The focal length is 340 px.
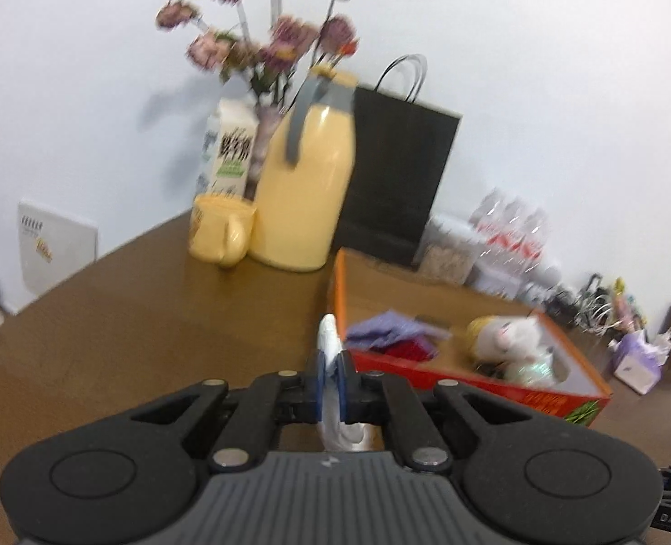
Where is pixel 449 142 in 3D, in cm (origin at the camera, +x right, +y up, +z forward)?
(20.8, 23.7, 56.2)

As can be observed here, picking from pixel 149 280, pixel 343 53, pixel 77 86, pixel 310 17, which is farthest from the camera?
pixel 77 86

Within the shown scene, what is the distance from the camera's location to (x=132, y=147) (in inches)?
27.65

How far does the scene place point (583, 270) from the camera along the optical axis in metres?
0.748

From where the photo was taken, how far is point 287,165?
1.512 ft

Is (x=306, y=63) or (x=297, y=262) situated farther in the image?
(x=306, y=63)

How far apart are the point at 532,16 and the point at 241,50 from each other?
0.671 meters

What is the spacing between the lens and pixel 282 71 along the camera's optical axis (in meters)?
0.479

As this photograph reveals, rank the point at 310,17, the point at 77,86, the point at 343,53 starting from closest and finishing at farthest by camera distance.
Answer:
the point at 343,53, the point at 310,17, the point at 77,86

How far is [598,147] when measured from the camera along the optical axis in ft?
2.067

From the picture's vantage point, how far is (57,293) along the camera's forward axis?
0.924 ft

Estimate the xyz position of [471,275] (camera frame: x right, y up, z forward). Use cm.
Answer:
(28.4, -0.5, 67.2)

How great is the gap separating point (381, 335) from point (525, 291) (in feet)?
1.934

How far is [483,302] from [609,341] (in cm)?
55.4

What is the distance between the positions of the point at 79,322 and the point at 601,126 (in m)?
1.080

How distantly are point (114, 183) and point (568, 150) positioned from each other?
115.3 cm

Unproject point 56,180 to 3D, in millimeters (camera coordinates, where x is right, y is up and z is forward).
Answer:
(-837, 279, 736)

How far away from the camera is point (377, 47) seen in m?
0.604

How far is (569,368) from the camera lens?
0.353 metres

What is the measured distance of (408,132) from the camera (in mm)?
572

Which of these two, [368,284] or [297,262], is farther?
[297,262]

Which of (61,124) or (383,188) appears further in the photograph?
(61,124)

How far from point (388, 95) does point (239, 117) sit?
0.885 feet
